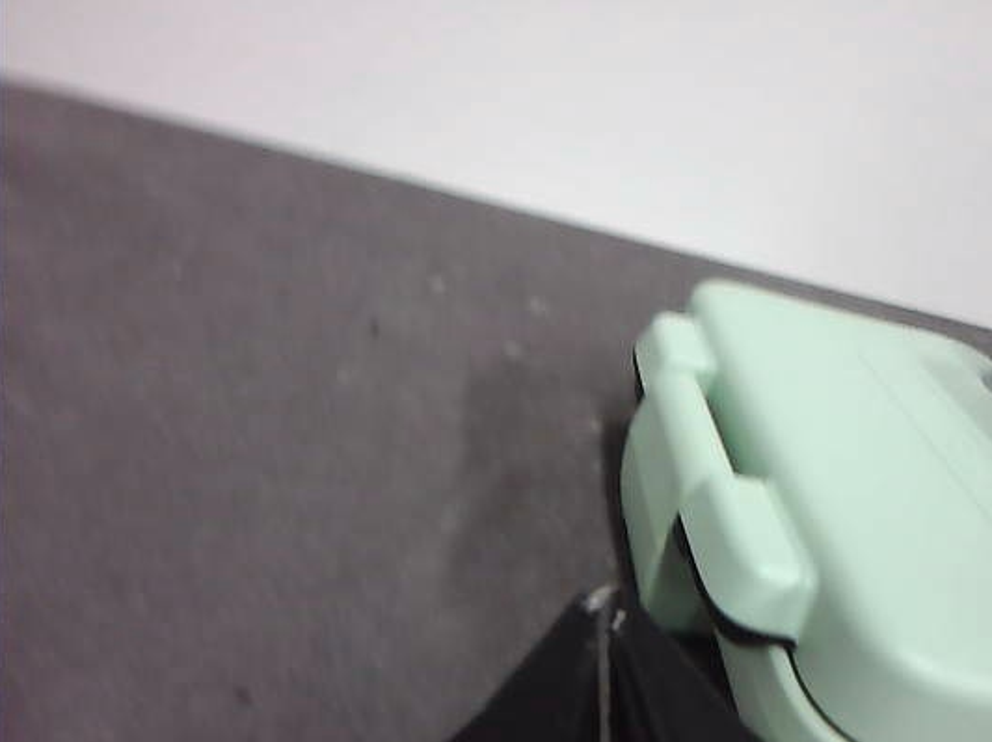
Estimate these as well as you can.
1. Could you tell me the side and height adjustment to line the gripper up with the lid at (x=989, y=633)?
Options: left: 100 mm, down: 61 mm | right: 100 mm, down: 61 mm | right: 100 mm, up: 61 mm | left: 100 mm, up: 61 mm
right: 100 mm, down: 61 mm
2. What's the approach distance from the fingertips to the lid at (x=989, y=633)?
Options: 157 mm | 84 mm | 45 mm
84 mm
